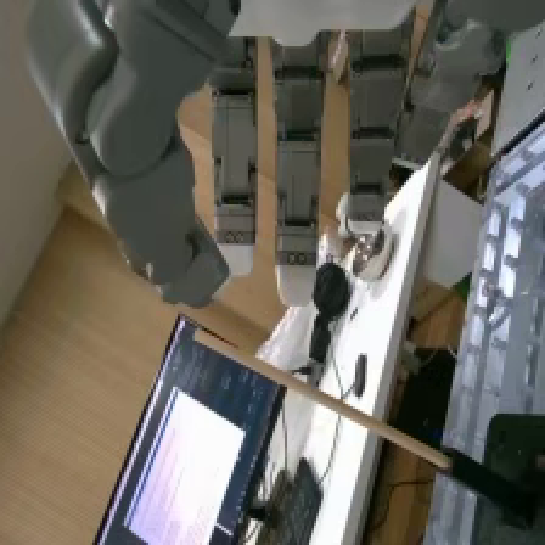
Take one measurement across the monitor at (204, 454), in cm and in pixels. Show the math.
True span ≈ 33.2 cm
Edge pixels: (136, 430), (262, 476)
Span in pixels = √((262 − 136)² + (476 − 430)²) = 134 px
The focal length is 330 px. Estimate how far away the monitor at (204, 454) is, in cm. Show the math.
Depth = focal length × true span ÷ span in pixels = 330 × 33.2 ÷ 134 = 81.8 cm
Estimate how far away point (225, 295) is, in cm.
244.4
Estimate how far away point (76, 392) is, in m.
2.339
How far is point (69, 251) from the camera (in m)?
2.496
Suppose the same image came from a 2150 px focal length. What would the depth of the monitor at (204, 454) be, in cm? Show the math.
Depth = focal length × true span ÷ span in pixels = 2150 × 33.2 ÷ 134 = 532.7 cm
